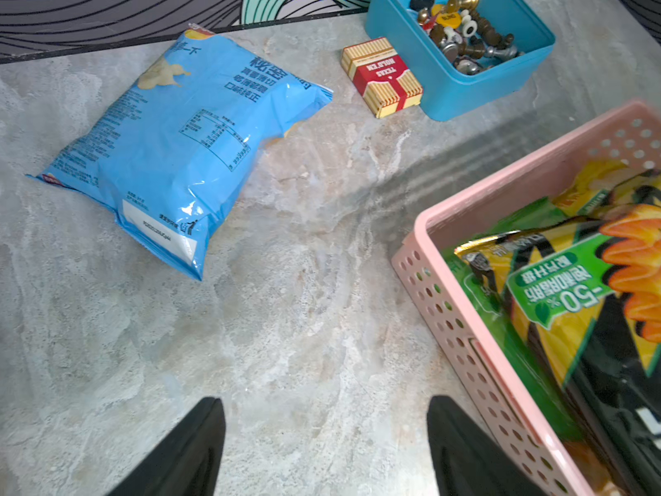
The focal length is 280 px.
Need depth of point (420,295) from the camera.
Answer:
259mm
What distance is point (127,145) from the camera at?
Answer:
210mm
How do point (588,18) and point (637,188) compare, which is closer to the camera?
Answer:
Point (637,188)
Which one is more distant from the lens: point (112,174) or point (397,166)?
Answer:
Point (397,166)
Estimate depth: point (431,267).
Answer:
222mm
